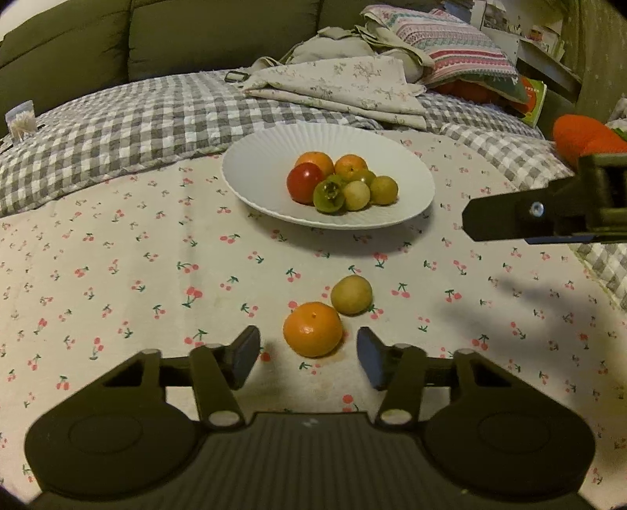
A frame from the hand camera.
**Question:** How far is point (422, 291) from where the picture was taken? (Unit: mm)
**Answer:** Roughly 220 mm from the viewpoint.

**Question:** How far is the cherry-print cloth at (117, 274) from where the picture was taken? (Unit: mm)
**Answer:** Roughly 213 mm from the viewpoint.

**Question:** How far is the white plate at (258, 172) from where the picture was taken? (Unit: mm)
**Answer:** Roughly 289 mm from the viewpoint.

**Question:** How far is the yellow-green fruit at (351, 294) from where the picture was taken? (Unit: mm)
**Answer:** Roughly 193 mm from the viewpoint.

